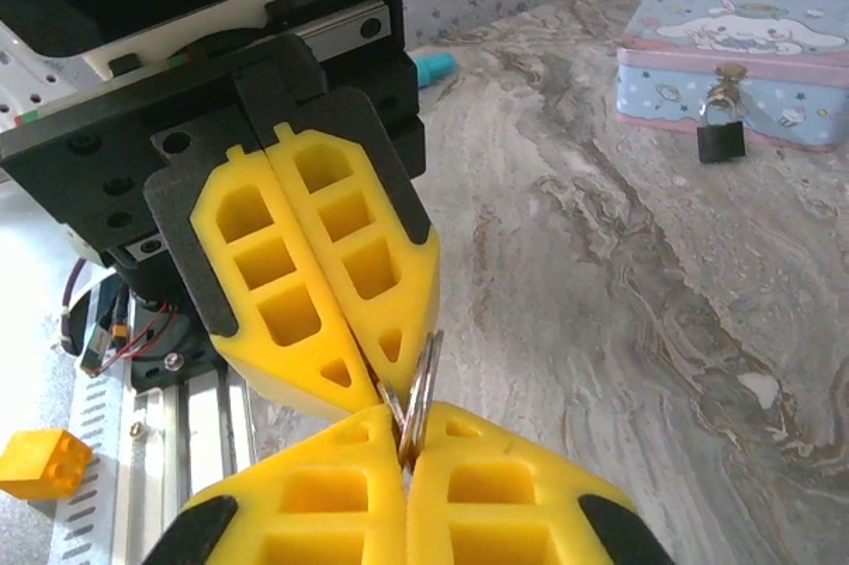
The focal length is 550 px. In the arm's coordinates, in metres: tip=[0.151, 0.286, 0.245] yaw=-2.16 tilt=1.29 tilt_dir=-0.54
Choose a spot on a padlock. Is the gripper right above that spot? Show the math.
Padlock: pixel (718, 134)
Spot straight below the gripper: below the image
Error right in the image ≈ 0.220 m
Error up in the image ≈ 0.318 m
Image right, in the arm's axes = (cos(yaw), sin(yaw)) = (cos(-2.16), sin(-2.16)) = (-0.556, -0.831)
Image up, in the arm's axes = (-sin(yaw), cos(yaw)) = (0.831, -0.556)
Move = error right × image right + error up × image up = 0.220 × (-0.556, -0.831) + 0.318 × (0.831, -0.556) = (0.142, -0.360) m
New position = tip + move = (0.151, 0.286) + (0.142, -0.360) = (0.293, -0.074) m
Distance to move = √(0.142² + (-0.360)²) = 0.387 m
Lined up (within 0.02 m)? 0.387 ≥ 0.02, so no
